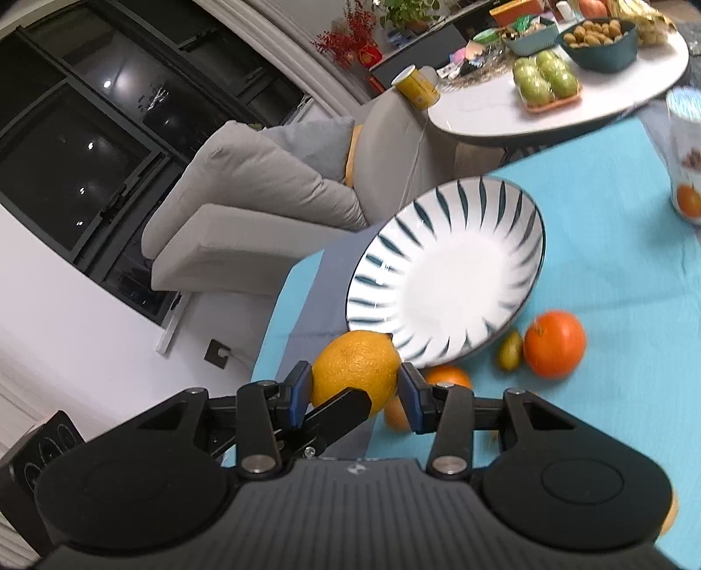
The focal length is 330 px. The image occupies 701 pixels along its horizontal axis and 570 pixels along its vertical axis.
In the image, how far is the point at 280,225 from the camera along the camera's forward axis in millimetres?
600

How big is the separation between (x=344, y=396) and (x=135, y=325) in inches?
41.53

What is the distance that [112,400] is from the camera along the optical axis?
764 mm

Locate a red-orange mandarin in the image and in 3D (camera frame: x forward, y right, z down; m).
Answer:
[554, 344], at (0.154, 0.111, 0.030)

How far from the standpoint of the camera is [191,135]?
1380mm

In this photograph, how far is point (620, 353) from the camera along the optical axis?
14.4 centimetres

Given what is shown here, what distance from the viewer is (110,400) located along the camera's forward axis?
757 mm

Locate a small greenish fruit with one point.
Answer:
(511, 351)

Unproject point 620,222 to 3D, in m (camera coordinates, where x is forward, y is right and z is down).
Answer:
(0.180, 0.199, -0.052)

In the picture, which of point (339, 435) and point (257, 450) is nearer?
point (257, 450)

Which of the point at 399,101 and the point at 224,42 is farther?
the point at 224,42

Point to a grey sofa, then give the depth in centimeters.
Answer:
(246, 219), 54.9 centimeters

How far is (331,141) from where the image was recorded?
2.351 ft

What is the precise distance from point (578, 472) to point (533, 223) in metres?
0.201

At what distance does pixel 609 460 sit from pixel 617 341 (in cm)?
15.0

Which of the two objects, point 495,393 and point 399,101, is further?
point 399,101

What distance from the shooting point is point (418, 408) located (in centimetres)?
9.9

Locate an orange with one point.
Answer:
(447, 377)

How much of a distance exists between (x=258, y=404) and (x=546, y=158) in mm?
325

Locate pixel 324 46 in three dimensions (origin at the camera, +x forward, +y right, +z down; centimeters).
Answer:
(187.0, -21.3, -177.8)

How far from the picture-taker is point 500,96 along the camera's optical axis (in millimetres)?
591
